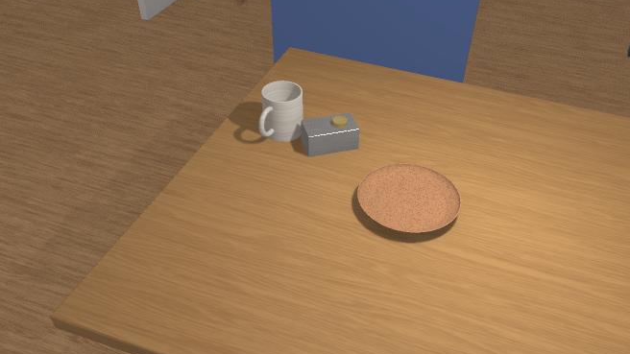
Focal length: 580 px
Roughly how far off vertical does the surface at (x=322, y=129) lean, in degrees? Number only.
88
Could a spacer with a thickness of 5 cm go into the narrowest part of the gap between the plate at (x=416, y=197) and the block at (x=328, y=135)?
Yes
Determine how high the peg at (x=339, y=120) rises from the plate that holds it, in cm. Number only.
1
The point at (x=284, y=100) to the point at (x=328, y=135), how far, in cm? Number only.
14
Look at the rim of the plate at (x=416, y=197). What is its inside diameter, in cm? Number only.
18
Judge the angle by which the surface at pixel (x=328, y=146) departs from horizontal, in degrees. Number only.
90
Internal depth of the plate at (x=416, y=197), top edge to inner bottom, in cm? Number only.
2
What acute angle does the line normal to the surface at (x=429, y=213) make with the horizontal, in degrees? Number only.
90
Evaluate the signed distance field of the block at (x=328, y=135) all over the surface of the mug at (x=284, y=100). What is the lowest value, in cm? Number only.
1
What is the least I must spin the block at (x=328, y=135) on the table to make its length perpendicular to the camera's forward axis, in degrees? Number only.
16
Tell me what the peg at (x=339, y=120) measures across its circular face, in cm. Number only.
3
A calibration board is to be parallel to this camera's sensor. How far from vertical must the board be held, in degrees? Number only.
40
